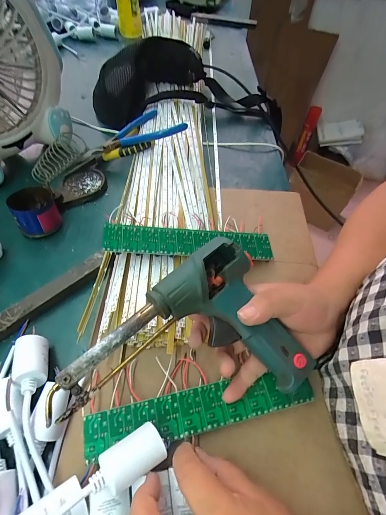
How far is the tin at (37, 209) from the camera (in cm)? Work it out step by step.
Edge pixels: (25, 187), (46, 236)
Real size ≈ 7.1 cm
Apparent size = sqrt((46 - 25)^2 + (236 - 187)^2) = 53 px
Focal length ≈ 270 px
Distance = focal length * real size / apparent size = 270 * 7.1 / 53 = 36.2 cm
